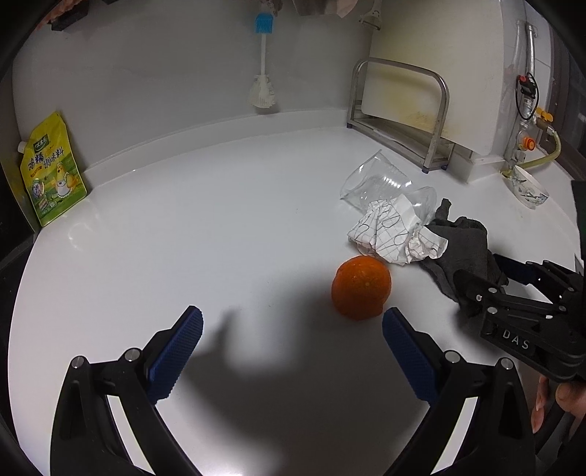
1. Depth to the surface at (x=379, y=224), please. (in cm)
Estimated at 14.2 cm.
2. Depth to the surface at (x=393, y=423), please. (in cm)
Estimated at 9.4 cm.
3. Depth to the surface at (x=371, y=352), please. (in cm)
Estimated at 12.9 cm.
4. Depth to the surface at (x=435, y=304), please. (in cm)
Estimated at 15.2 cm.
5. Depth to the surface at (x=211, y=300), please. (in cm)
Estimated at 15.2 cm.
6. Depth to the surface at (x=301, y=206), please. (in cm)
Estimated at 23.0 cm.
